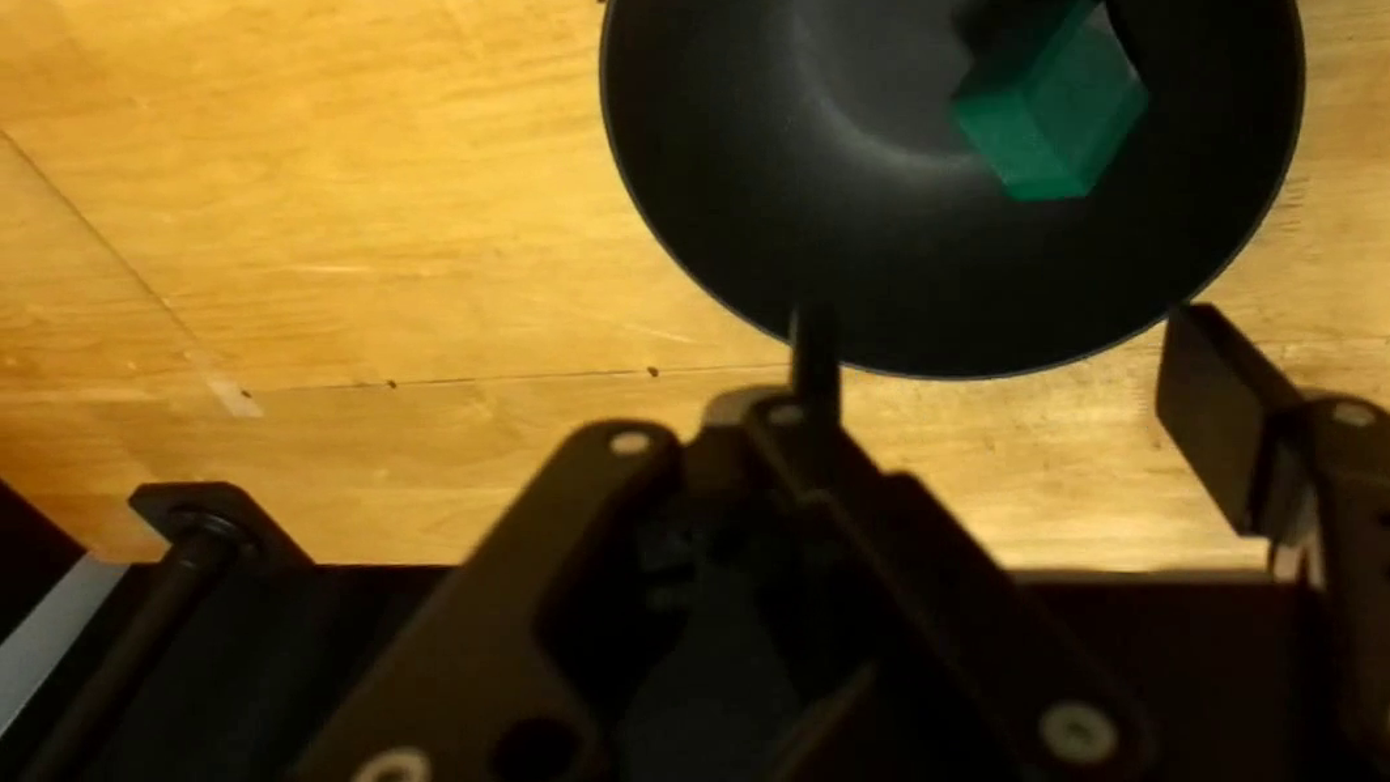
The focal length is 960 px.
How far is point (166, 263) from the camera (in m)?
0.408
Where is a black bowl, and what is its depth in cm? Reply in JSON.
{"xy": [730, 169], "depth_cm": 29.7}
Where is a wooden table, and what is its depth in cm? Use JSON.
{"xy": [1044, 468], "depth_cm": 39.9}
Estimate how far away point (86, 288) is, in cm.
42.7
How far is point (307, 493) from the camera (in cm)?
50.7
